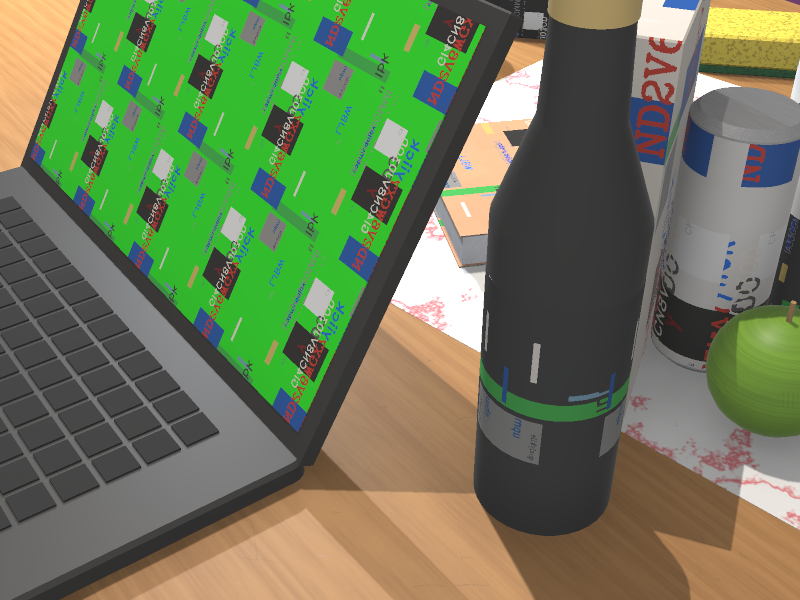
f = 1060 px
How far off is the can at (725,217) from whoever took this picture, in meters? Maybe 0.477 m.
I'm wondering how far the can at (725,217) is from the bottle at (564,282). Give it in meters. 0.142 m or so.
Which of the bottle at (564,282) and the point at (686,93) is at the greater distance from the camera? The point at (686,93), I'd say.
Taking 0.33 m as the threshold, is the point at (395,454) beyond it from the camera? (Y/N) Y
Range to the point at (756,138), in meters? 0.454 m.
